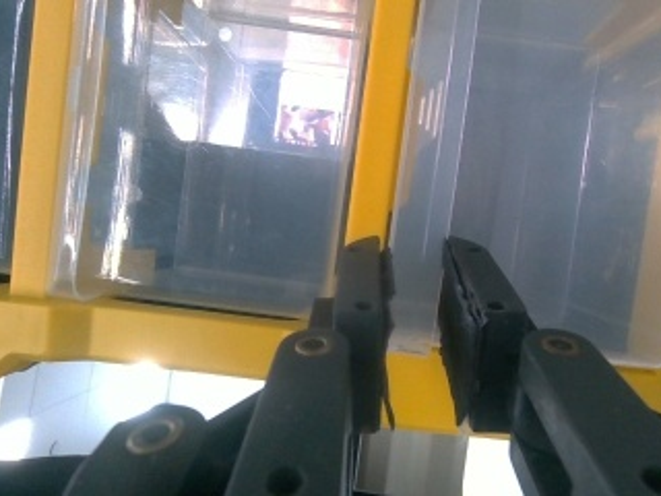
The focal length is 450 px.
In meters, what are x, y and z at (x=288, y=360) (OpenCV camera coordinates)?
(-0.006, 0.017, 0.067)

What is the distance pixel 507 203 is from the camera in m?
0.12

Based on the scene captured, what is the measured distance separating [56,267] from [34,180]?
2.5 centimetres

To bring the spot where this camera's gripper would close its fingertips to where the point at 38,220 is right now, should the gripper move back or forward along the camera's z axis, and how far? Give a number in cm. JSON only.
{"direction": "forward", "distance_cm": 1.9}

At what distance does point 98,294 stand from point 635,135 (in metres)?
0.15

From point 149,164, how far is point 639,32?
13.5 centimetres

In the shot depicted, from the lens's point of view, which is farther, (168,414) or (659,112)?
(659,112)

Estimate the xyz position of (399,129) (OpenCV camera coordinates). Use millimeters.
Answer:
(19, -32, 120)

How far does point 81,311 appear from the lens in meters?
0.13

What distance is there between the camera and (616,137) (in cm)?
11.4

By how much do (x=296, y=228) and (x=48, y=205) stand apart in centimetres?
7.0

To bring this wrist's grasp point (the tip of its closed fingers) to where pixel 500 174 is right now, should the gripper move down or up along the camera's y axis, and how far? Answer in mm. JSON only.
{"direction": "up", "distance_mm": 27}

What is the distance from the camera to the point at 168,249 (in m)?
0.12

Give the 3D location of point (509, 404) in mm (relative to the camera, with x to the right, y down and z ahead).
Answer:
(31, 27, 76)

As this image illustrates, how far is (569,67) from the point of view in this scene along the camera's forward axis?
0.12 meters

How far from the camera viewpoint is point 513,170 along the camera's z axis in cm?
11.6

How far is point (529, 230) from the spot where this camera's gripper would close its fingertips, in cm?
3.7

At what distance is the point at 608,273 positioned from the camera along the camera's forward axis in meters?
0.11

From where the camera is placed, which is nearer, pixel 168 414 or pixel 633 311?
pixel 168 414

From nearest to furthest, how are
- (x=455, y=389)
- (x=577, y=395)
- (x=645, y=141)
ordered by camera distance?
(x=577, y=395) < (x=455, y=389) < (x=645, y=141)

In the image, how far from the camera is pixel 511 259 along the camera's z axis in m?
0.12

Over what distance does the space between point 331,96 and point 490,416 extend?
0.293 feet

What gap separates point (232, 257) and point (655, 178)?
0.12 m

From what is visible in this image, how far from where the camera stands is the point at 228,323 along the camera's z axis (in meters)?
0.11

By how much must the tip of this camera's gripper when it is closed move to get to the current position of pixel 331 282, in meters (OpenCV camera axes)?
(-0.019, 0.002, 0.009)

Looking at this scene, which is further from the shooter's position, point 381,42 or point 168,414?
point 381,42

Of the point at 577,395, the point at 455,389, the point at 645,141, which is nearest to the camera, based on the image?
the point at 577,395
